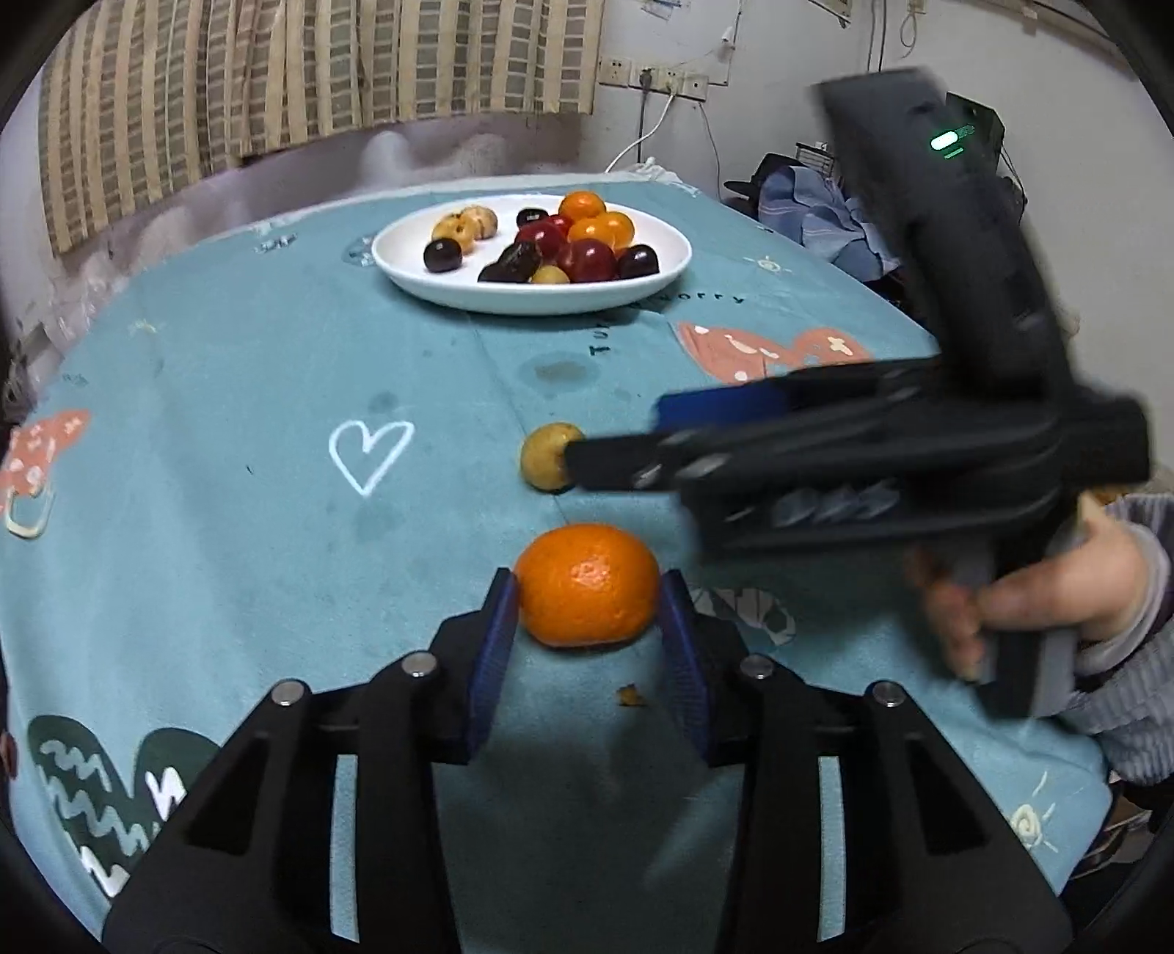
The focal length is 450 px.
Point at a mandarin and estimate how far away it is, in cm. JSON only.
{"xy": [588, 584], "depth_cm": 12.1}
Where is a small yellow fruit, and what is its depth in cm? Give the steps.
Pixel: (544, 456)
Opposite edges: (539, 490), (557, 422)
Size in pixels = √((557 − 539)² + (490 − 422)²) = 70 px
Real size ≈ 2.8 cm
Distance = focal length × real size / size in pixels = 450 × 2.8 / 70 = 18.0 cm
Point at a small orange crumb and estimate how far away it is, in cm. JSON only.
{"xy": [629, 694], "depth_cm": 12.5}
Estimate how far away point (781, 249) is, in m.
0.423
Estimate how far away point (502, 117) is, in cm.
84.7
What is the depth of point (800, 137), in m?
1.078
